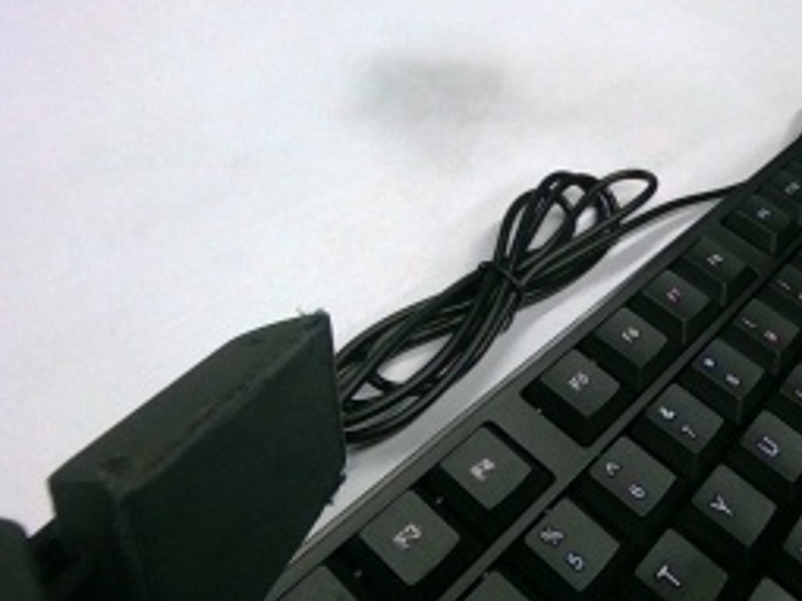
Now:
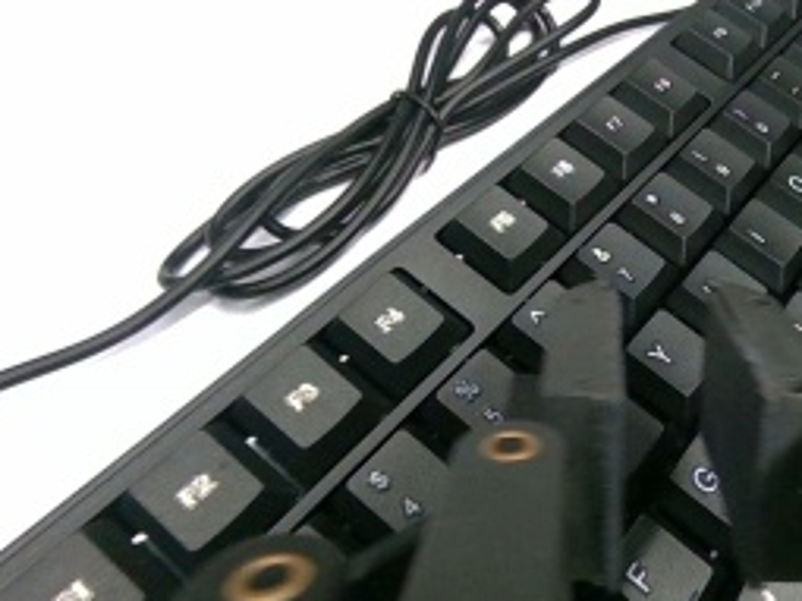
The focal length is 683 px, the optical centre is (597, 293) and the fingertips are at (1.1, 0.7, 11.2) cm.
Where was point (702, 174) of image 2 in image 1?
[753, 340]
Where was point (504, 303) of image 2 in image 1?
[581, 456]
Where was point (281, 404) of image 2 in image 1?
[390, 544]
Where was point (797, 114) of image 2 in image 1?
out of view
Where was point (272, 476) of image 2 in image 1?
out of view
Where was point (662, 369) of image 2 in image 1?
[723, 520]
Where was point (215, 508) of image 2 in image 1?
out of view
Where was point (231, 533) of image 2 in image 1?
out of view
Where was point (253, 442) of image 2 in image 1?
[362, 578]
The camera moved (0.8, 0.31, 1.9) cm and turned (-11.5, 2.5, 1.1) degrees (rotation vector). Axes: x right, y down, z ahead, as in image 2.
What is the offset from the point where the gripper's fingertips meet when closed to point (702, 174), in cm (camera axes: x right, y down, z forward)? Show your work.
Match in image 1: (753, 340)
Lens distortion: small
Corrected for the turn = (753, 340) rotated by (11.5, -2.5, -1.1) degrees = (722, 200)
Parallax in y = 200 - 174 = 26 px
Pixels from centre = 200 - 293 = -93 px
Depth = (focal length * move down - pixels from centre * move ahead) / parallax = (683 * 0.31 - (-93) * 1.9) / 26 = (211.73 - (-176.7)) / 26 = 388.43 / 26 = 14.9 cm
Right of the camera = (x - centre x) * depth / focal length = (702 - 597) * 14.9 / 683 = 2.3 cm
Down from the camera = (y - centre y) * depth / focal length = (174 - 293) * 14.9 / 683 = -2.6 cm
Offset = (right, down, depth) - fingertips = (2.3, -2.6, 14.9) - (1.1, 0.7, 11.2) = (1.2, -3.3, 3.7) cm
Between the fingers? no
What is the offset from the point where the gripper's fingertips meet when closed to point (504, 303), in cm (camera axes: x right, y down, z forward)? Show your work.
Match in image 1: (581, 456)
Lens distortion: small
Corrected for the turn = (581, 456) rotated by (11.5, -2.5, -1.1) degrees = (554, 317)
Parallax in x = 554 - 504 = 50 px
Pixels from centre = 554 - 597 = -43 px
Depth = (focal length * move right - pixels from centre * move ahead) / parallax = (683 * 0.8 - (-43) * 1.9) / 50 = (546.4 - (-81.7)) / 50 = 628.1 / 50 = 12.6 cm
Right of the camera = (x - centre x) * depth / focal length = (504 - 597) * 12.6 / 683 = -1.7 cm
Down from the camera = (y - centre y) * depth / focal length = (303 - 293) * 12.6 / 683 = 0.2 cm
Offset = (right, down, depth) - fingertips = (-1.7, 0.2, 12.6) - (1.1, 0.7, 11.2) = (-2.8, -0.5, 1.4) cm
Between the fingers? maybe
